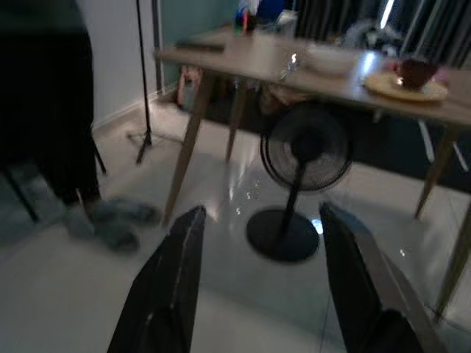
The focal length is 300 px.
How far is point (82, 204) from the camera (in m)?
1.15
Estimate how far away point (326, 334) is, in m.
0.93
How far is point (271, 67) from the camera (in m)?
0.88
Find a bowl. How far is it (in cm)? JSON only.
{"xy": [329, 60], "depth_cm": 86.6}
